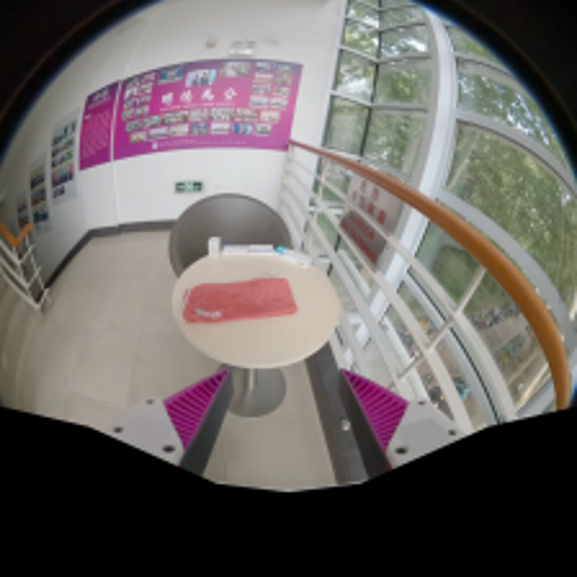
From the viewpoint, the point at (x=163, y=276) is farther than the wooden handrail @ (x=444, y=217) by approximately 1.42 metres.
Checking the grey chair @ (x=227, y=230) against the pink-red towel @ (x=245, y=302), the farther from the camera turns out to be the grey chair.
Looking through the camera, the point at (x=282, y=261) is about 0.96 metres away.
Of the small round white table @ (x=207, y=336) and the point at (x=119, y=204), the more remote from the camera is the point at (x=119, y=204).
